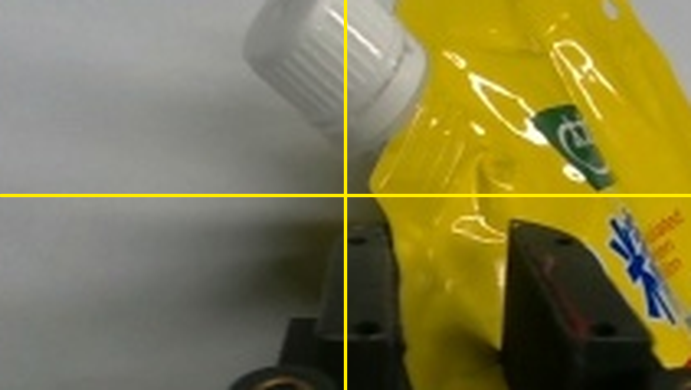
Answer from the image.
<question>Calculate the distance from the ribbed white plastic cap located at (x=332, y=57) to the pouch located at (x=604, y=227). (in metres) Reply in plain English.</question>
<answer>Between the ribbed white plastic cap located at (x=332, y=57) and the pouch located at (x=604, y=227), the distance is 0.063 metres.</answer>
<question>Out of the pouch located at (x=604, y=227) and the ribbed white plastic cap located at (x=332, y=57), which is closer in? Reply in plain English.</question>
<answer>Between the pouch located at (x=604, y=227) and the ribbed white plastic cap located at (x=332, y=57), the one that comes first in depth is the ribbed white plastic cap.</answer>
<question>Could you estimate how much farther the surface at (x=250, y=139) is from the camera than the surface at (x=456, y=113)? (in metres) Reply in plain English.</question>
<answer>Subtracting the depth of the surface at (x=456, y=113) from that of the surface at (x=250, y=139) gives 0.027 metres.</answer>
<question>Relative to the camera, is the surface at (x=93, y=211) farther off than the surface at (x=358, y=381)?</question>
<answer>yes</answer>
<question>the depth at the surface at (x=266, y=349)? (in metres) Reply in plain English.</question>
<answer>Along the camera's viewing axis, the surface at (x=266, y=349) is 0.123 metres out.</answer>
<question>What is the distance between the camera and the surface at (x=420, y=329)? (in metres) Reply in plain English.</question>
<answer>The estimated depth of the surface at (x=420, y=329) from the camera is 0.100 metres.</answer>
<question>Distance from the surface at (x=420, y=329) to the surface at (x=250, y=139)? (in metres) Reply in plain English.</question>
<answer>distance from the surface at (x=250, y=139) to the surface at (x=420, y=329) is roughly 0.063 metres</answer>
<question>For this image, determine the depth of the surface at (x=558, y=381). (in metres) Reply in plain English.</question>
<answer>Looking through the camera, the surface at (x=558, y=381) is about 0.076 metres away.</answer>
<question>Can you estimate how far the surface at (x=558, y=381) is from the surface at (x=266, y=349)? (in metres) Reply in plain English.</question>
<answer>The direct distance between the surface at (x=266, y=349) and the surface at (x=558, y=381) works out to 0.060 metres.</answer>
